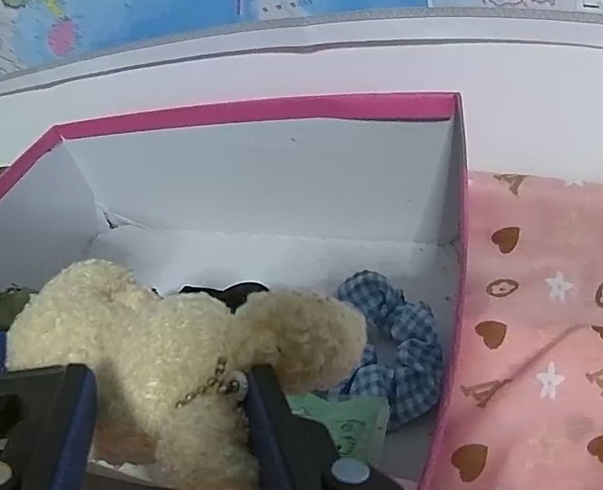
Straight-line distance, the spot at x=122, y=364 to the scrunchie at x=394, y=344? approx. 16 cm
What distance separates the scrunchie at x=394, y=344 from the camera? approx. 25 cm
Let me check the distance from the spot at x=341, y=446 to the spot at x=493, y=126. approx. 21 cm
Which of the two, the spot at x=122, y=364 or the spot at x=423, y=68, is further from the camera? the spot at x=423, y=68
